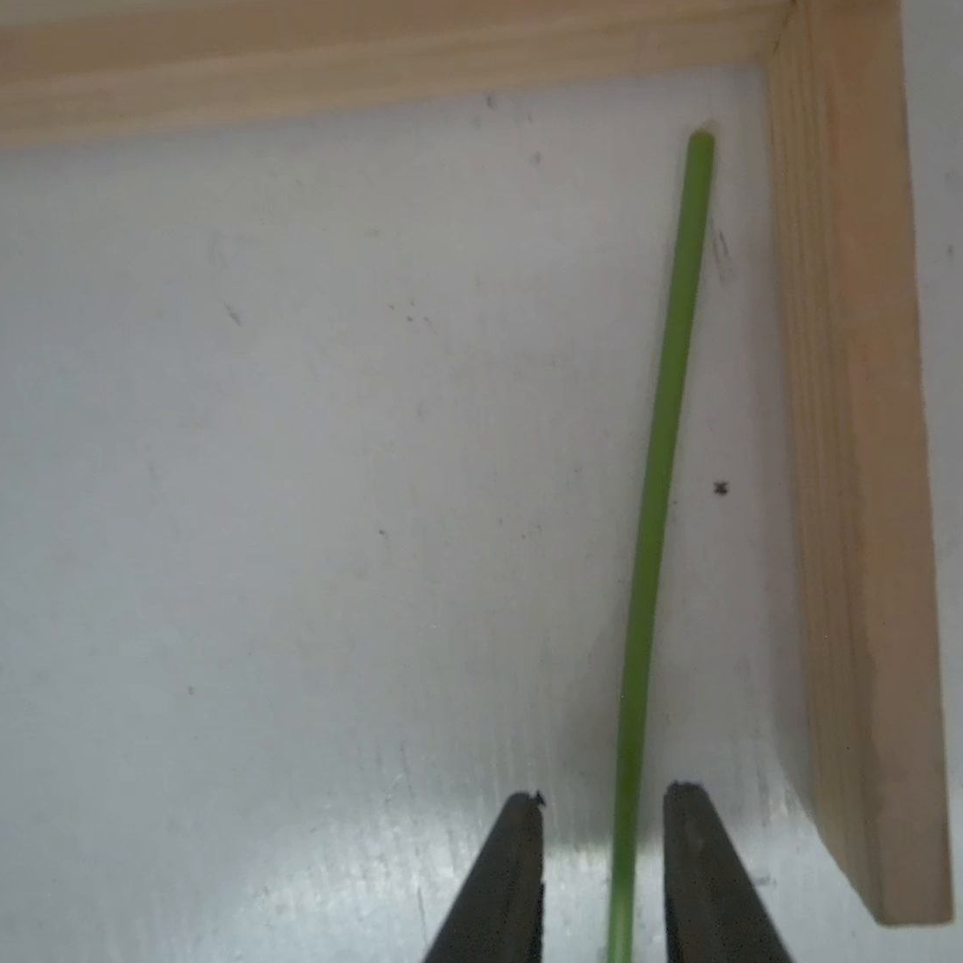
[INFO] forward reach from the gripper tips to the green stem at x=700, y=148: 57 mm
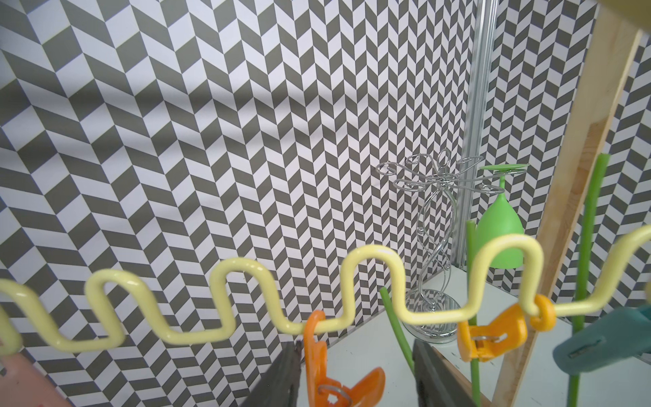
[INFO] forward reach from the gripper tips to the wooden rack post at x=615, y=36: 148 mm
